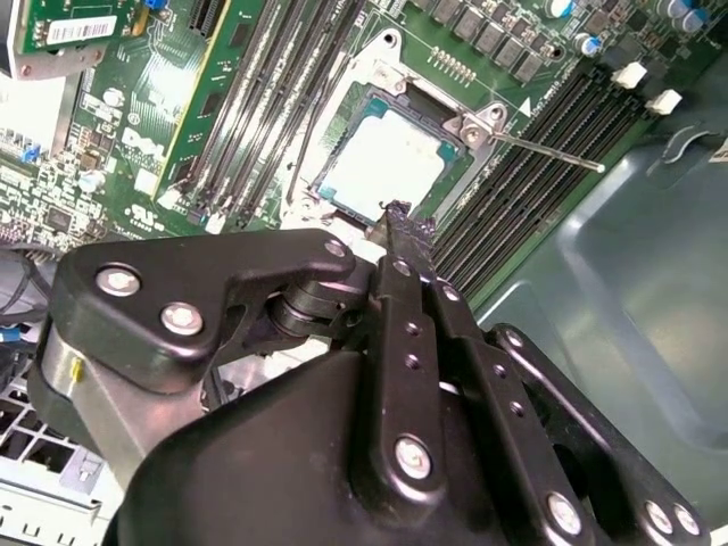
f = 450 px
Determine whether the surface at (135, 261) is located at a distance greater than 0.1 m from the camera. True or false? False
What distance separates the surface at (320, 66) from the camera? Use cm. 19
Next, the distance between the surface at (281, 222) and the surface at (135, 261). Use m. 0.16
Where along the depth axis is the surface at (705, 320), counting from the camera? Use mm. 143
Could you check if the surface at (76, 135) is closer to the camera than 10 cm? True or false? False
